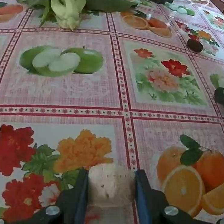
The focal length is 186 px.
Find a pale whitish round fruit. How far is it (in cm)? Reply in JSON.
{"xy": [110, 186], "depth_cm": 10.3}
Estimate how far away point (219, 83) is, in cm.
23.5
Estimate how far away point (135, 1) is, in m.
0.31
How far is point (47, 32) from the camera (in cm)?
19.7
